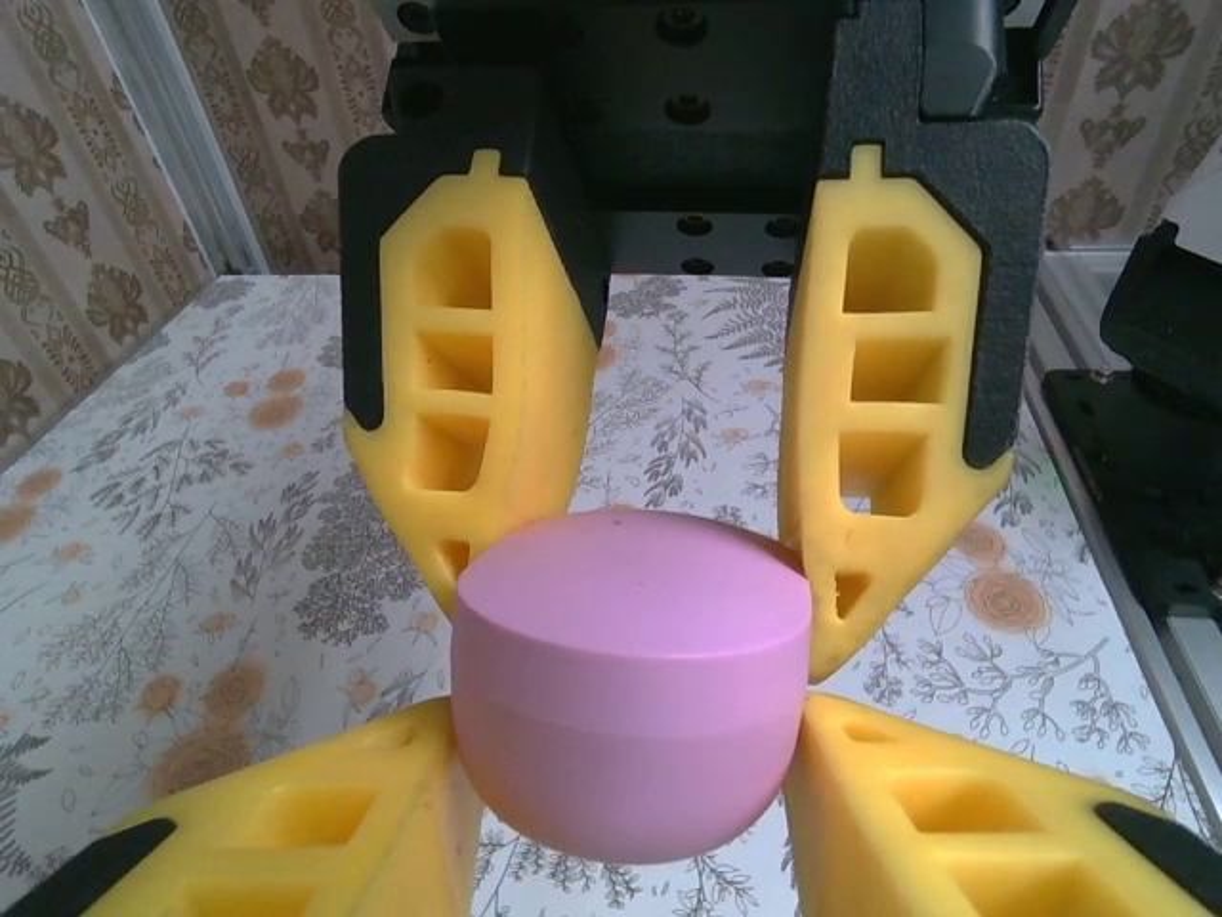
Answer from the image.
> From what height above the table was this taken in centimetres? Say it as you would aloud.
thirty-two centimetres
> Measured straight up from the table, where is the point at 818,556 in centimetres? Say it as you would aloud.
twenty-five centimetres
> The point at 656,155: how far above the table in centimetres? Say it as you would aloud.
twenty-eight centimetres
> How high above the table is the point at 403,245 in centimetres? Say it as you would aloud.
twenty-eight centimetres
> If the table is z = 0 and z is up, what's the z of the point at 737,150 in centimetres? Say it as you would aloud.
twenty-eight centimetres
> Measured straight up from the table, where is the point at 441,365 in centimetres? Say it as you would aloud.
twenty-six centimetres
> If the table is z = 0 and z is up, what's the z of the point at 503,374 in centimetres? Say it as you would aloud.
twenty-six centimetres
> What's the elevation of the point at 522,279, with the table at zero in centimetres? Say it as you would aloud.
twenty-seven centimetres
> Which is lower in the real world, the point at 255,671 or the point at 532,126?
the point at 255,671
